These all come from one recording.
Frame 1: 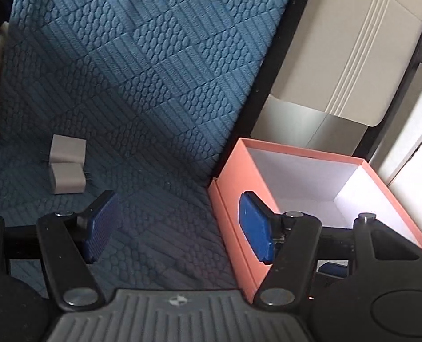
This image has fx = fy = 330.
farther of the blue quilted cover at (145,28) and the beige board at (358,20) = the beige board
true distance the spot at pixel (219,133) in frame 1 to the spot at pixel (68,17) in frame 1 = 280 mm
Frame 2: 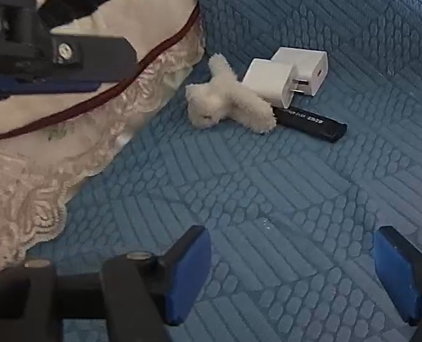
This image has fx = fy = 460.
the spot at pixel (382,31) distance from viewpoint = 416 mm
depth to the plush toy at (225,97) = 432 mm
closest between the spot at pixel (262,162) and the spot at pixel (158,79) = the spot at pixel (262,162)
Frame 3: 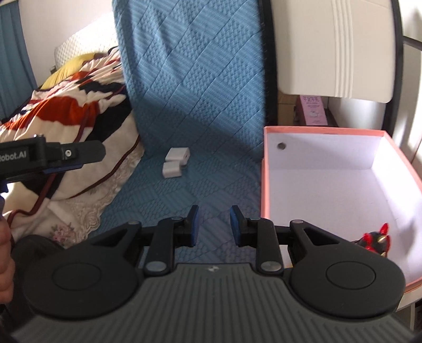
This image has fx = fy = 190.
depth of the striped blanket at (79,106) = 415 mm
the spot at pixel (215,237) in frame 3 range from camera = 342 mm
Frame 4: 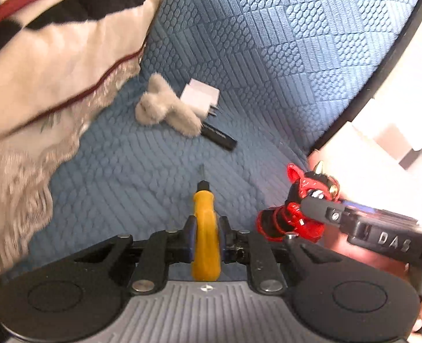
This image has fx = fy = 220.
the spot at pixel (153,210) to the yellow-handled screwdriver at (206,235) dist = 98 mm
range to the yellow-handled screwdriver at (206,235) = 132 mm
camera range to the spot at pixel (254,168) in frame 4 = 318 mm
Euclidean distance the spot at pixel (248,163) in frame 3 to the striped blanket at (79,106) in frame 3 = 476 mm
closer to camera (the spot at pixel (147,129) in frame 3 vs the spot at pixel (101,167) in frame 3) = the spot at pixel (101,167) in frame 3
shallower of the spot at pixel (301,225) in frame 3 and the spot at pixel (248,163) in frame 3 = the spot at pixel (301,225) in frame 3
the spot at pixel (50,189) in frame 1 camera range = 420 mm
